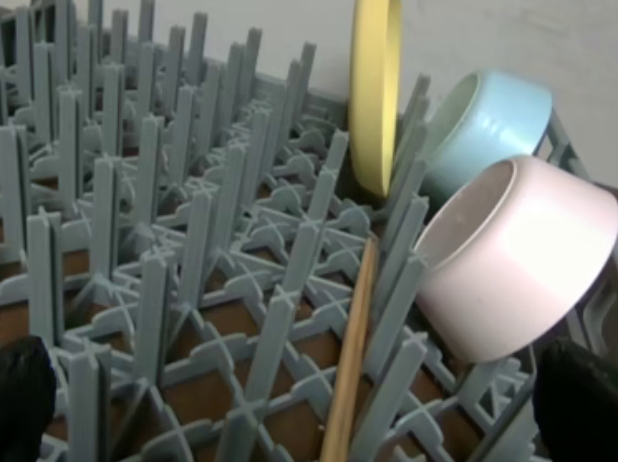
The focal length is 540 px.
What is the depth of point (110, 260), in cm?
30.1
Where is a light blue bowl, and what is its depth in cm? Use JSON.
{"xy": [487, 126], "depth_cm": 36.4}
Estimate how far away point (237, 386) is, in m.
0.26
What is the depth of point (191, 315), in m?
0.30
